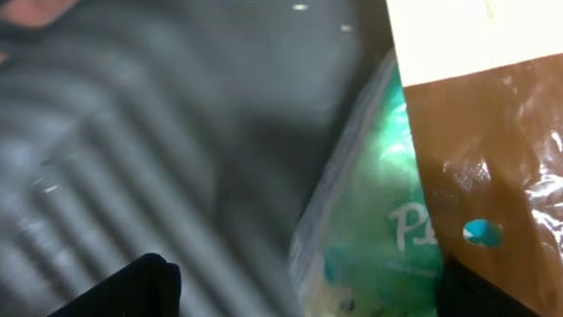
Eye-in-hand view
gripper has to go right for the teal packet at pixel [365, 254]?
Yes
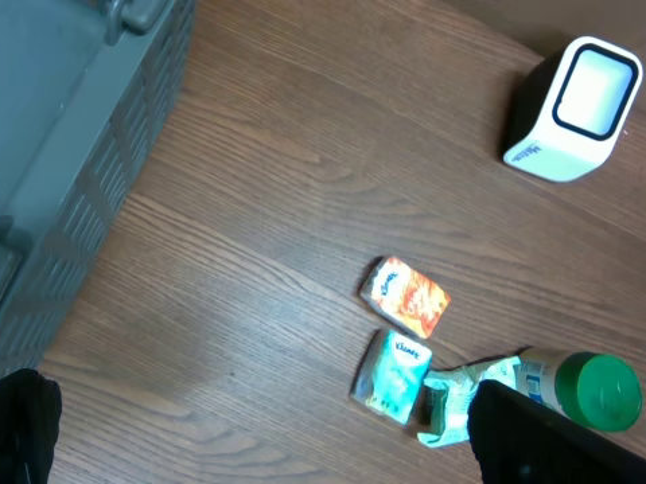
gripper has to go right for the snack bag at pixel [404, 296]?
Yes
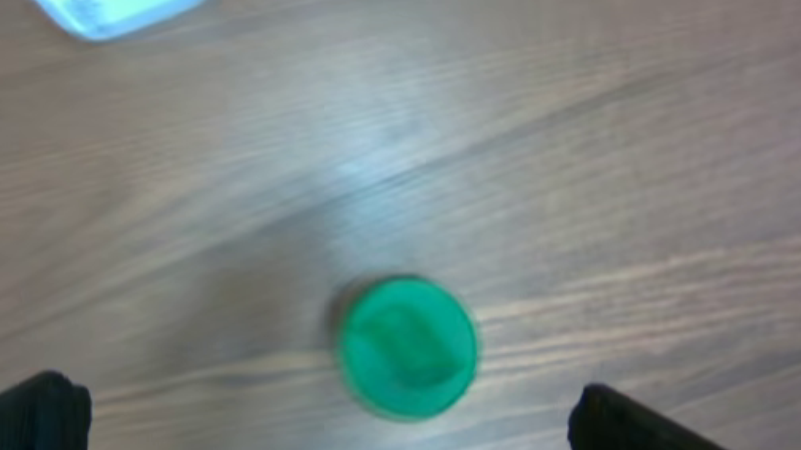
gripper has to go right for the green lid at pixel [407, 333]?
Yes
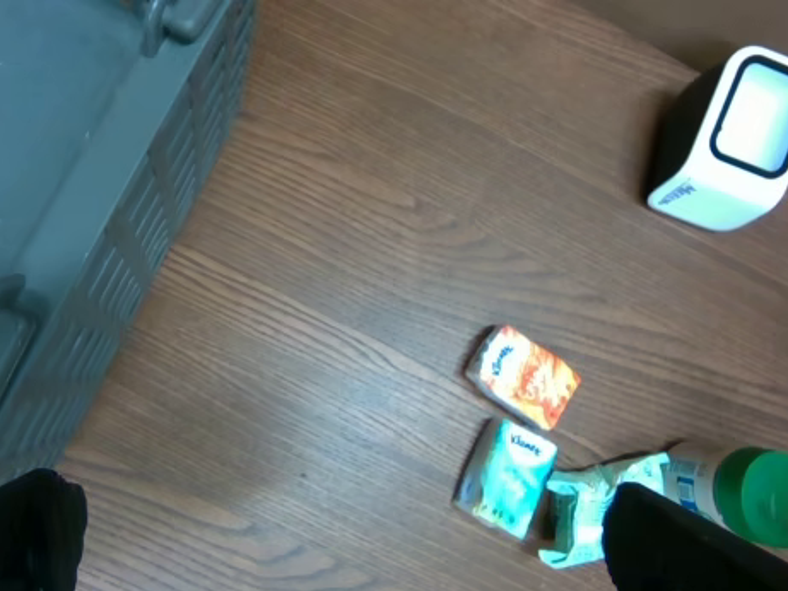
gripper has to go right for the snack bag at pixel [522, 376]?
Yes
